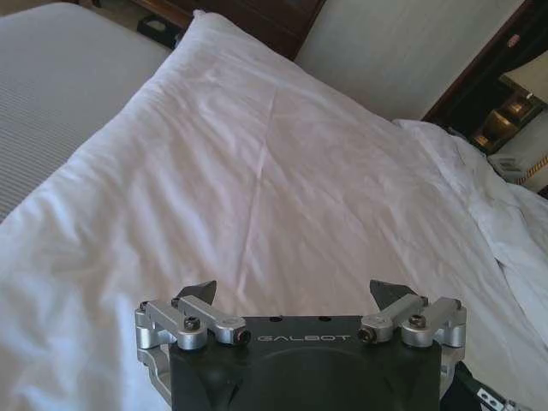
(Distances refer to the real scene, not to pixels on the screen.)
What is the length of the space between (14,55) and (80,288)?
85.8 cm

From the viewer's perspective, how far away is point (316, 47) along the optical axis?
3.224 metres

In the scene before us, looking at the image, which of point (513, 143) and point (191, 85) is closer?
point (191, 85)

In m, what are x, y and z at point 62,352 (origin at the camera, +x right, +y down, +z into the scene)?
(-0.209, 0.141, 0.330)

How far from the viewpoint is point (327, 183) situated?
845mm

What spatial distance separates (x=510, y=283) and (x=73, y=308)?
1.091 meters

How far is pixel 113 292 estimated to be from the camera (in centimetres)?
39.5

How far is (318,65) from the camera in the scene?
3329 millimetres

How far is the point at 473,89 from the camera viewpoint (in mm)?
3215

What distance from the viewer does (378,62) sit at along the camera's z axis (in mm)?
3285

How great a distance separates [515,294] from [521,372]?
292 mm

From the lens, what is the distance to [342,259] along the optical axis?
0.662 meters

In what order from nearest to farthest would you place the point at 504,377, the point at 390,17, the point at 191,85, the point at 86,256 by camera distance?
the point at 86,256
the point at 504,377
the point at 191,85
the point at 390,17

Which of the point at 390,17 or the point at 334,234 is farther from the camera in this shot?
the point at 390,17

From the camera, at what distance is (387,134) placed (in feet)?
4.809

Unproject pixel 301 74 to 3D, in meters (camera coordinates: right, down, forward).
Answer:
(0.112, -0.553, 1.380)

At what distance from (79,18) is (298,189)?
3.579 ft

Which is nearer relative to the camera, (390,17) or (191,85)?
(191,85)

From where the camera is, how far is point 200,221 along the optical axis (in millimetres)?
550

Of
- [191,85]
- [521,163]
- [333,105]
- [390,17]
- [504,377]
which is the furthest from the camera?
[390,17]

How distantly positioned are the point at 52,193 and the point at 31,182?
24.0 cm

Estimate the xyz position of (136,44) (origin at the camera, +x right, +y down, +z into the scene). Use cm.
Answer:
(-52.7, -63.3, 128.2)

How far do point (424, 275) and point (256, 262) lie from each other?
1.484 feet
